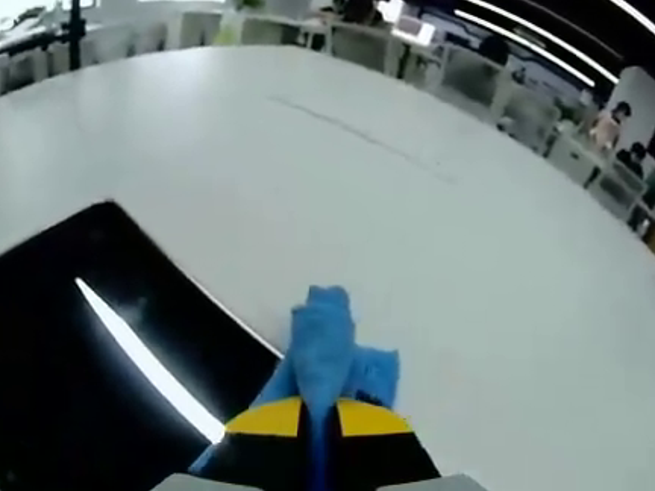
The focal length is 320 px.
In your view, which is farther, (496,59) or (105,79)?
(496,59)

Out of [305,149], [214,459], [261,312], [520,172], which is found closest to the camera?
[214,459]

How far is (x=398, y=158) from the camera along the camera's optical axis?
1.279 ft

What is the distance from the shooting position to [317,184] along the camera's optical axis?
0.951 feet

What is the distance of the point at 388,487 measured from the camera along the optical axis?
55 mm

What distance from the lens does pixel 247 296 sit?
180mm

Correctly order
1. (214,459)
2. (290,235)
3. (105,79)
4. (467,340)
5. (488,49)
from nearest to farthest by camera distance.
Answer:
(214,459) < (467,340) < (290,235) < (105,79) < (488,49)

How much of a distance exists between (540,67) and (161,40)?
5.991 meters

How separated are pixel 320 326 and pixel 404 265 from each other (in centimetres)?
12.6

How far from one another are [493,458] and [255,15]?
4213 millimetres

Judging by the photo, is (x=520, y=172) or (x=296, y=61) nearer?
(x=520, y=172)

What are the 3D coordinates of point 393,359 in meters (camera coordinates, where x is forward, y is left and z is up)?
(0.135, -0.030, -0.051)

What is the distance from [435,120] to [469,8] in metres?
5.517

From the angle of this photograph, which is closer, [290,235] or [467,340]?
[467,340]

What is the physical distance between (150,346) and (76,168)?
21.1 centimetres

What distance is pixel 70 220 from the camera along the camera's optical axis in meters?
0.173

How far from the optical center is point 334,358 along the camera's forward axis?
118 mm

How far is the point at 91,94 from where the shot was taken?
36.4 cm

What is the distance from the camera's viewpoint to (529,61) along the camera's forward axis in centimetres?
385.3

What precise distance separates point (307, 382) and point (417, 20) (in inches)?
122.77

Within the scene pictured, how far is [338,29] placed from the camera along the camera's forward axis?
1.718m

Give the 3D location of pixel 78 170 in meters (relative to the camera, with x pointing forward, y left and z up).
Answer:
(0.223, 0.226, 0.072)

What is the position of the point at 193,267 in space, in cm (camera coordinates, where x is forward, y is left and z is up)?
(18.3, 8.2, -1.3)
